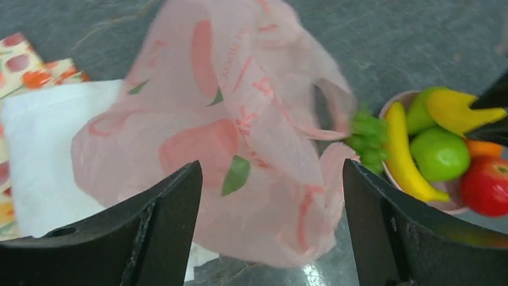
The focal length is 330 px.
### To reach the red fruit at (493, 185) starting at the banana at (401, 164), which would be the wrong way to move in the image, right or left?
left

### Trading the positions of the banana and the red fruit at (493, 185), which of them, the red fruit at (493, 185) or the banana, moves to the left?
the red fruit

